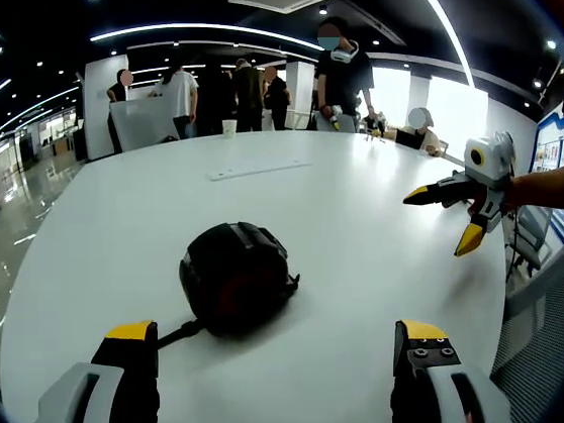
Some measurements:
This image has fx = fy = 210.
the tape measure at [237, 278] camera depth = 14cm.
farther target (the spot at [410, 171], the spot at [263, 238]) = The spot at [410, 171].
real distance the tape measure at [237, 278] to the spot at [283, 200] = 28cm.
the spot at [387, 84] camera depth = 466cm.
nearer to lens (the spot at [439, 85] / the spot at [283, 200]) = The spot at [283, 200].
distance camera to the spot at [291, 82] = 535cm.
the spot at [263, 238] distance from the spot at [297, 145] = 80cm.
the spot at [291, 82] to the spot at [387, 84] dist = 274cm.
